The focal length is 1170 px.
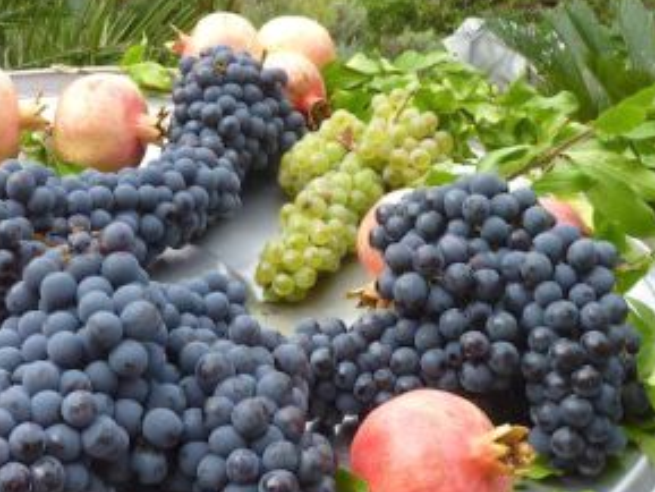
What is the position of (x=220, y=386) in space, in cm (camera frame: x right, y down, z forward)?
(-7, 9, 73)

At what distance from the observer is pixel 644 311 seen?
0.87 metres

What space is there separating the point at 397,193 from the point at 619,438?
1.01 feet

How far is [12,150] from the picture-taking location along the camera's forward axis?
129 centimetres

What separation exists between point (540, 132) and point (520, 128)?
0.26 ft

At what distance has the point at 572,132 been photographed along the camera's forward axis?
1.08 metres

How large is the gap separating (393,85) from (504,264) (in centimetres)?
58

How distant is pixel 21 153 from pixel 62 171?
0.06 metres

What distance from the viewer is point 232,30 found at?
4.98ft

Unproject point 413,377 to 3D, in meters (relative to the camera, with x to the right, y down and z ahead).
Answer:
(0.06, 0.10, 0.89)

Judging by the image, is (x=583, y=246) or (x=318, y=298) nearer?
(x=583, y=246)

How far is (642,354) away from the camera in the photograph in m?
0.86

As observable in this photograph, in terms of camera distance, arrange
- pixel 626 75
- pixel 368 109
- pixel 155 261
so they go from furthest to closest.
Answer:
pixel 626 75 > pixel 368 109 > pixel 155 261

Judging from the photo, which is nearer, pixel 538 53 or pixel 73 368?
pixel 73 368

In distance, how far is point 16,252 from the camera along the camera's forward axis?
2.84 feet

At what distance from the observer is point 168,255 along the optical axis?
1160mm

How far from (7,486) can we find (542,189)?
0.51 metres

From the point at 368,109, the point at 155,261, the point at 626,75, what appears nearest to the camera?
the point at 155,261

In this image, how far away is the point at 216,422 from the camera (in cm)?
72

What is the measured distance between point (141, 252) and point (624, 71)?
2155mm

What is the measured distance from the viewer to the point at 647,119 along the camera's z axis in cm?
101

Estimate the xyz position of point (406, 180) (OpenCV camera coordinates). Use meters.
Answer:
(0.08, -0.07, 1.22)

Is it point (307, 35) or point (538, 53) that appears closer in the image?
point (307, 35)
